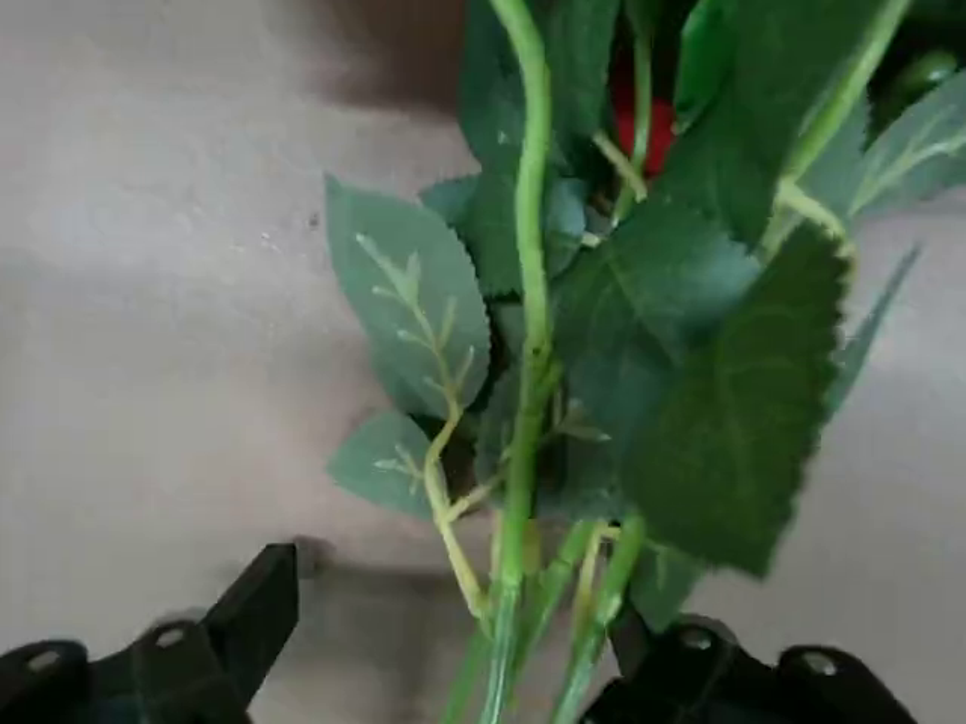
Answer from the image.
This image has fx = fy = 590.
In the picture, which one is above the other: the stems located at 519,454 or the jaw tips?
The stems located at 519,454.
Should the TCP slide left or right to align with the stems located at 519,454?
Right.
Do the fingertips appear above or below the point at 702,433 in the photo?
Below.
